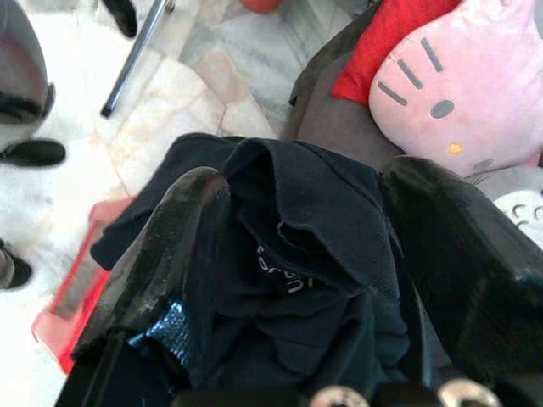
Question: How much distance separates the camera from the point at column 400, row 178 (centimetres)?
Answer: approximately 9.3 centimetres

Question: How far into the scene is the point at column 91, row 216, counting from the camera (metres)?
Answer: approximately 0.683 metres

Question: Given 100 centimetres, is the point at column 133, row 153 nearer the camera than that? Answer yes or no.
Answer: yes

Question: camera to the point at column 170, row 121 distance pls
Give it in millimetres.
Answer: approximately 795 millimetres

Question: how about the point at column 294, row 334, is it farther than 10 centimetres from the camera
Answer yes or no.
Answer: yes

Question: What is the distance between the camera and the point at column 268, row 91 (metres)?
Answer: approximately 0.963 metres

